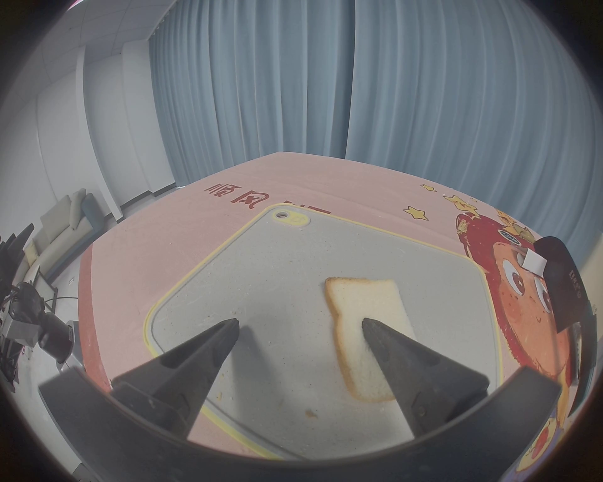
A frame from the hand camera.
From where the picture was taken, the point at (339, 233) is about 16.2 cm away.
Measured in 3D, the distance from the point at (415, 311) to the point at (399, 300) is 1.6 cm.
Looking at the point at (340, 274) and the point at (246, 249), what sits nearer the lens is the point at (340, 274).
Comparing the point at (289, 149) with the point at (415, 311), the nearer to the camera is the point at (415, 311).
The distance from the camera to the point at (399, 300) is 9.9 cm.
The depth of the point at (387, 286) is 10.5 cm.
